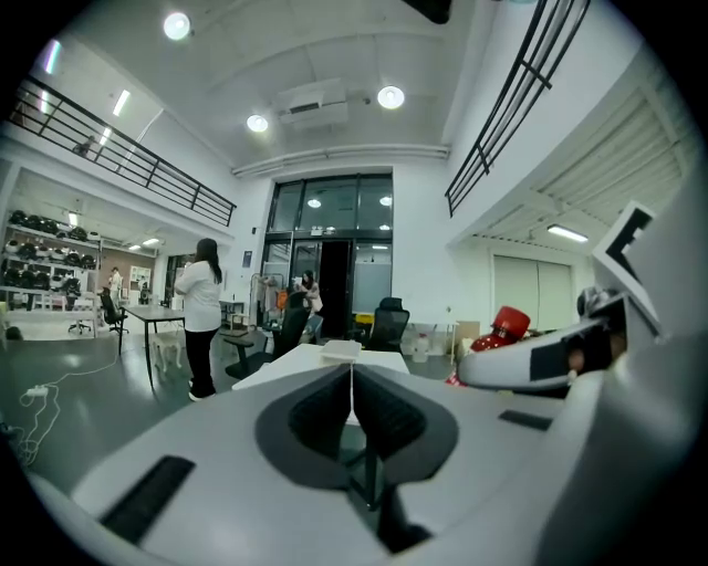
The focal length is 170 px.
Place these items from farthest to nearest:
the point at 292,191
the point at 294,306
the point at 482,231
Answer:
the point at 292,191 → the point at 482,231 → the point at 294,306

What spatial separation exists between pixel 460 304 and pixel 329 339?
3.087 meters

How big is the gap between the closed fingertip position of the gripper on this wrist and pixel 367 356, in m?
0.983

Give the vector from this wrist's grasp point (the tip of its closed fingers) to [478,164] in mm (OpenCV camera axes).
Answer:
(2041, -2014, 1885)

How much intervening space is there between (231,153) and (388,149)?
448.1cm

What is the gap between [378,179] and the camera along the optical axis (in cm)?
411.8

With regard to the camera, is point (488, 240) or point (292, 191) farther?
point (292, 191)

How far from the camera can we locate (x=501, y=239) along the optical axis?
3191mm

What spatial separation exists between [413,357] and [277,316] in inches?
133.79

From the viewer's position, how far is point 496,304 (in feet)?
10.385

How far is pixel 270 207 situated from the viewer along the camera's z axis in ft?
14.431

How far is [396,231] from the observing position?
3.614 meters

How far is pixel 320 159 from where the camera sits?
3865 mm

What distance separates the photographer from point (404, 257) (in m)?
3.544

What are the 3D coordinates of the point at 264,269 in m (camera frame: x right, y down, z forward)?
(-2.412, -0.406, 4.275)

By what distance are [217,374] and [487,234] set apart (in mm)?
5561

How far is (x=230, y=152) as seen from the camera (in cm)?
346.2

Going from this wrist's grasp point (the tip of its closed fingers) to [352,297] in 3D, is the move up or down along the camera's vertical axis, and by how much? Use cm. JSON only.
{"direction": "down", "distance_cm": 27.7}

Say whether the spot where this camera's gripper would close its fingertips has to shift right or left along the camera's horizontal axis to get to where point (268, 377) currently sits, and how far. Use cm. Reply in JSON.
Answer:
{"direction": "left", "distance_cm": 37.1}

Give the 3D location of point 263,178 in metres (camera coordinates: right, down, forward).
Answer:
(-2.705, -3.216, 4.242)

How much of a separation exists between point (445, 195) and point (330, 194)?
299.6 cm

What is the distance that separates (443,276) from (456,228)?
106.1cm

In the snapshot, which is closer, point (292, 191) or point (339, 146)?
point (339, 146)

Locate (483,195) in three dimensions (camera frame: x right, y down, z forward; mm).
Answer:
(1937, -1317, 1925)

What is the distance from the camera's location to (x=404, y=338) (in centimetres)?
318.5

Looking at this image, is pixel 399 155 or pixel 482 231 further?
pixel 399 155

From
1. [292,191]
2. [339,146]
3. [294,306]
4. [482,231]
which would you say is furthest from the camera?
[292,191]
